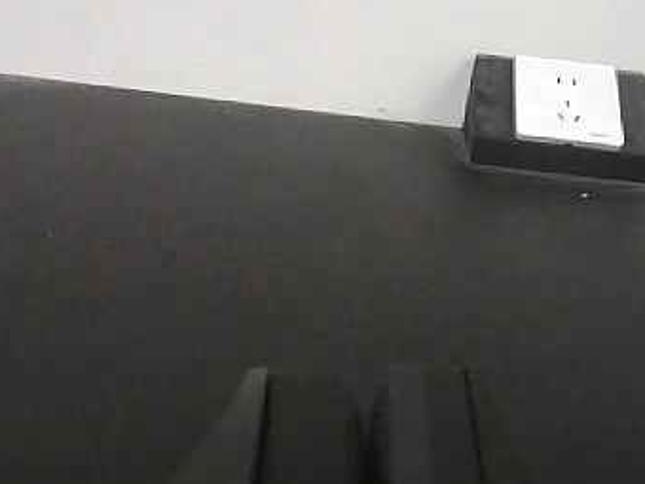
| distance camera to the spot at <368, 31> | 791 millimeters |
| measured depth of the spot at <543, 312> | 531 millimeters |
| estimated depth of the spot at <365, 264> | 565 millimeters |
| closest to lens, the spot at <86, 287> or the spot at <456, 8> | The spot at <86, 287> |
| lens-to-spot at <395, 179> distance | 695 millimeters |
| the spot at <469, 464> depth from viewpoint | 98 millimeters |
